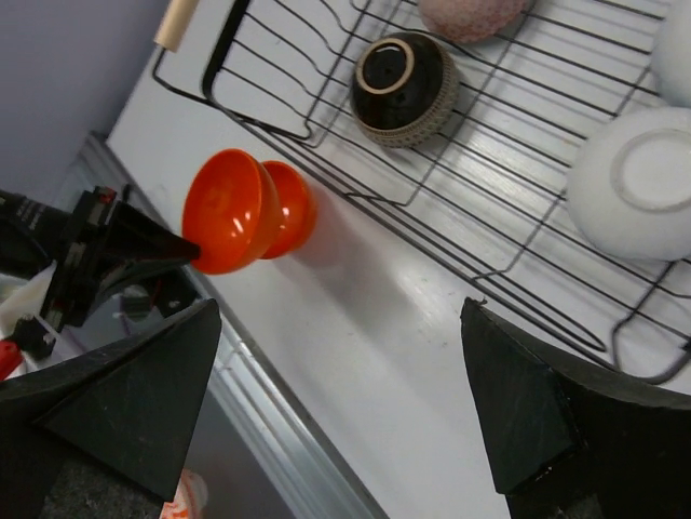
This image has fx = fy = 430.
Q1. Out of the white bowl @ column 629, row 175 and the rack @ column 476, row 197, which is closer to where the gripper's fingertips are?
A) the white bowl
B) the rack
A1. A

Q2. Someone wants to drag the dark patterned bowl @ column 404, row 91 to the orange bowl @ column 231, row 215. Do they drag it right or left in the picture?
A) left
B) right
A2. A

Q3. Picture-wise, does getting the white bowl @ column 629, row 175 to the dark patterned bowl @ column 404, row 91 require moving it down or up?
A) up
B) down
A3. A

